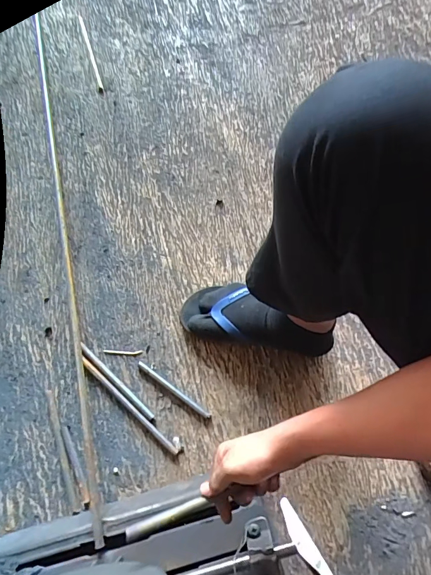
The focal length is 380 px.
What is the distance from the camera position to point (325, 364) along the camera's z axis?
655mm

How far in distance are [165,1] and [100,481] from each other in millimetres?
1078

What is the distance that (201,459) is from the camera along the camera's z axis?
0.62m

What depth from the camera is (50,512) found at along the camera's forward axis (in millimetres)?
610

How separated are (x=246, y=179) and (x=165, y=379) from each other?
0.42m

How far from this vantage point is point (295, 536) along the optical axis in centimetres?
49.1

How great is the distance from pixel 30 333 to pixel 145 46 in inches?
27.89

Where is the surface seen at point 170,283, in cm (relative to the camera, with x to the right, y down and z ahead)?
(-8.5, -0.8, 71.0)

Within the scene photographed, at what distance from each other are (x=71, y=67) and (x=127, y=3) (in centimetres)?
23.4

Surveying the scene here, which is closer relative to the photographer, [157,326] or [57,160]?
[157,326]

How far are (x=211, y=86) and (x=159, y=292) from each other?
48.6 cm

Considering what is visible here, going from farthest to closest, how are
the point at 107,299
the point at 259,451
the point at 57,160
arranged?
the point at 57,160, the point at 107,299, the point at 259,451

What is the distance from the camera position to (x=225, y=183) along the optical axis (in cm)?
76.4

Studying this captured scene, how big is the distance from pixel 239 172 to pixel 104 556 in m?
0.69

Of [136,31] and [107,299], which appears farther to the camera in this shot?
[136,31]

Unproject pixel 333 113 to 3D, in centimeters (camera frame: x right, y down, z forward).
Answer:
(7.4, -10.8, 23.3)

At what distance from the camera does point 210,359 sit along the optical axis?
665 mm

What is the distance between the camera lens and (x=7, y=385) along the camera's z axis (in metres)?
0.68

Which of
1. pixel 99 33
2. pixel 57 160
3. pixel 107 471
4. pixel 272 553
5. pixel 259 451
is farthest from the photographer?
pixel 99 33

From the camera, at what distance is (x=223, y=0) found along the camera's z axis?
3.054 feet

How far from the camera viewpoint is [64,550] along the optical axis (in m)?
0.54

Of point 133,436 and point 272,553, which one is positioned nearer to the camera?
point 272,553

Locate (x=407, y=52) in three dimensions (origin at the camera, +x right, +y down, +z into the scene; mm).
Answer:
(419, -515, 823)
